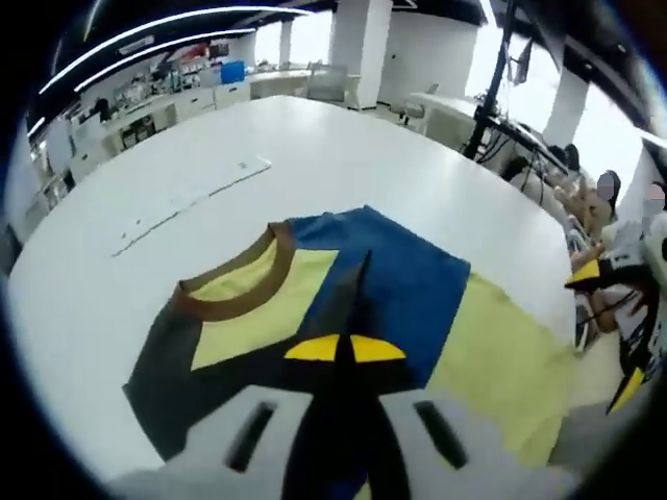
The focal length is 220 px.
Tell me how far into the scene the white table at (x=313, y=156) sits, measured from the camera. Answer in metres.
0.374
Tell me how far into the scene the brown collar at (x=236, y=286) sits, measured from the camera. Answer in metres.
0.180
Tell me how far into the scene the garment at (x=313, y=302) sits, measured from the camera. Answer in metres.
0.183
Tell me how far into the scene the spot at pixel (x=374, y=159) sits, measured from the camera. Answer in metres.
0.390
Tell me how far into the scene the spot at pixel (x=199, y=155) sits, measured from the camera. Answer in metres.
0.363
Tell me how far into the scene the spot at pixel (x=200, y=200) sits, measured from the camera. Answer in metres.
0.266
